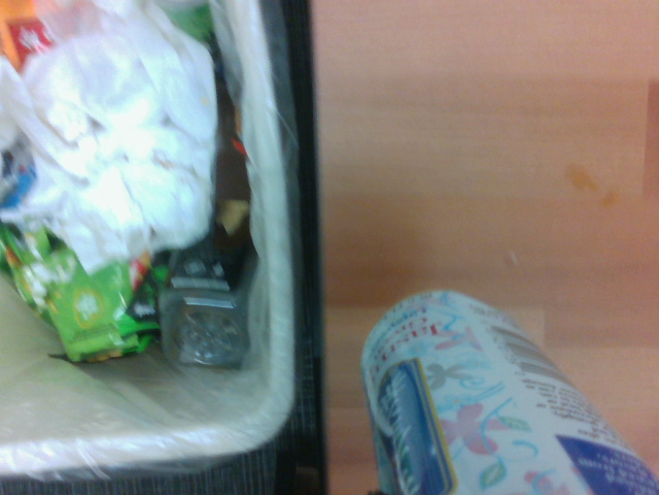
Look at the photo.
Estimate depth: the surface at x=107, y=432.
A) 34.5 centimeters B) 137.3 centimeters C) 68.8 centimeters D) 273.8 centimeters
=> A
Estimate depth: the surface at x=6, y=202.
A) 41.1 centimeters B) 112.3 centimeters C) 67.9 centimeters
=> A
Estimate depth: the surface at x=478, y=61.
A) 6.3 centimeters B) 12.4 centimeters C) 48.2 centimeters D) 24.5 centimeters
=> D
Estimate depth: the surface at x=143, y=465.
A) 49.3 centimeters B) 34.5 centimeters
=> B
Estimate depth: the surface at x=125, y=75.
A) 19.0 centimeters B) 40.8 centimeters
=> B
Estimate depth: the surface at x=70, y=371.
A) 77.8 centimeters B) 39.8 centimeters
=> B
